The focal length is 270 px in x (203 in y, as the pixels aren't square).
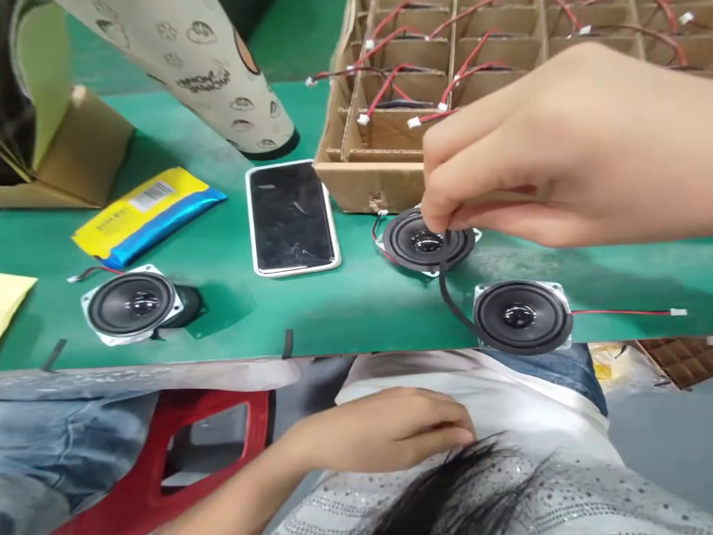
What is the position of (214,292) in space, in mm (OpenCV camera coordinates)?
(-121, 32, 279)

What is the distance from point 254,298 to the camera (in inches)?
10.43

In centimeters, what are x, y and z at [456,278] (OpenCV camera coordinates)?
(8.7, 1.2, 22.1)

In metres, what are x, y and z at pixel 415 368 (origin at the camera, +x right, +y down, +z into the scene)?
(0.075, 0.169, 0.326)

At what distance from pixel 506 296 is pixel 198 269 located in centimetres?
27.4

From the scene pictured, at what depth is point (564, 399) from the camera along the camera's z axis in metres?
0.253

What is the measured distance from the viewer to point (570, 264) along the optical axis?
0.652ft

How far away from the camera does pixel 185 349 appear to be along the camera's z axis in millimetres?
266

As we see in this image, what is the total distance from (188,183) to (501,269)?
0.316 metres

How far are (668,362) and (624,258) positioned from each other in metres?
0.958

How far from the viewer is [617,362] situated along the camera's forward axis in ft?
1.887

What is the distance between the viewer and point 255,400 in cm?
88.6

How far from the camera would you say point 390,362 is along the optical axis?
0.343m

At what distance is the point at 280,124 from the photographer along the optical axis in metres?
0.285

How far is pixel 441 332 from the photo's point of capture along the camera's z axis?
21.1cm
